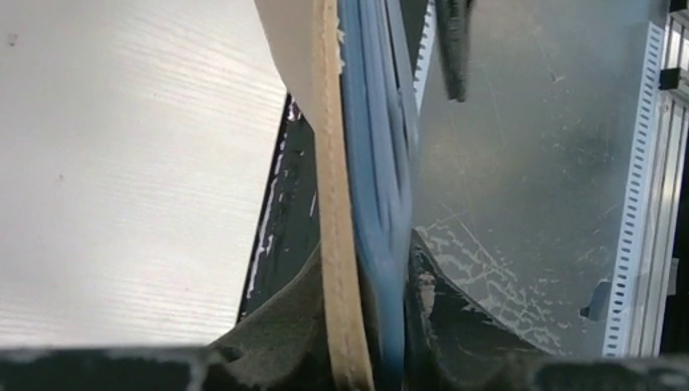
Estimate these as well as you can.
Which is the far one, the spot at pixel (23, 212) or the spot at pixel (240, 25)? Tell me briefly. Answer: It's the spot at pixel (240, 25).
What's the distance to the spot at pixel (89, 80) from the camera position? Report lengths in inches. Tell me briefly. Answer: I'd estimate 15.5 inches.
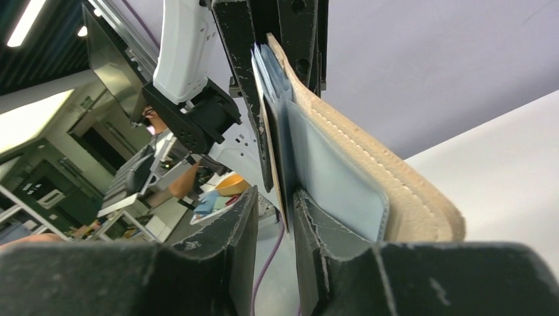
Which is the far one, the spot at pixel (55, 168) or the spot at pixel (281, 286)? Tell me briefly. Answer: It's the spot at pixel (55, 168).
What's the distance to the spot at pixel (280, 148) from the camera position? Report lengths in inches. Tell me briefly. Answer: I'd estimate 5.0 inches.
